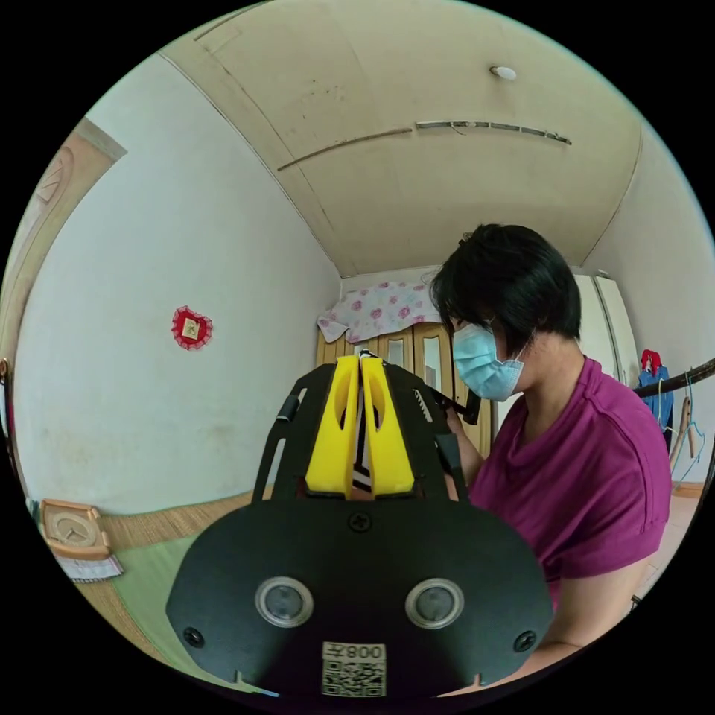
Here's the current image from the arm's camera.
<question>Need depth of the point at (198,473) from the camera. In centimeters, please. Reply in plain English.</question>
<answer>The range from the camera to the point at (198,473) is 141.6 centimeters.</answer>
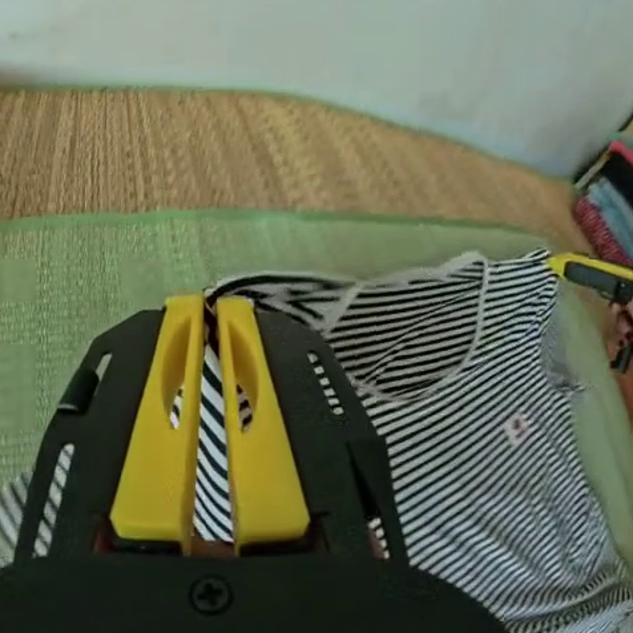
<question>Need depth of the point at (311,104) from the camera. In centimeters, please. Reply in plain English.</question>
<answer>The range from the camera to the point at (311,104) is 76.1 centimeters.</answer>
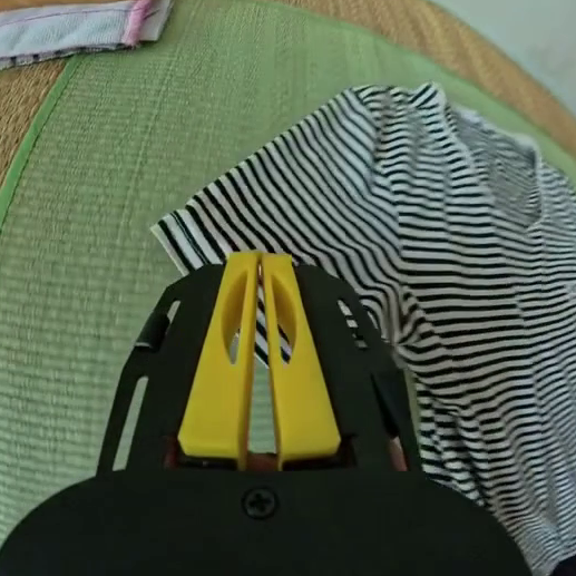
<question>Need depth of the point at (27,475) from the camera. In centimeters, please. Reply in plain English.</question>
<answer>The range from the camera to the point at (27,475) is 17.5 centimeters.</answer>
